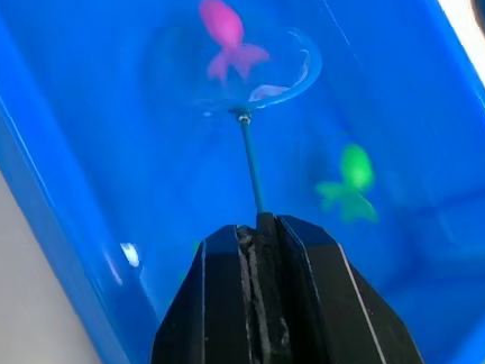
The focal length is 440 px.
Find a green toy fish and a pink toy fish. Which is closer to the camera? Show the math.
Green toy fish: at (356, 169), depth ≈ 23.1 cm
Pink toy fish: at (221, 21), depth ≈ 20.2 cm
Compare the depths: 20.2 < 23.1
Closer: pink toy fish
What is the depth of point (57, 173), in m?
0.107
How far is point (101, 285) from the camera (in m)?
0.107
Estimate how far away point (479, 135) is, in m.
0.212
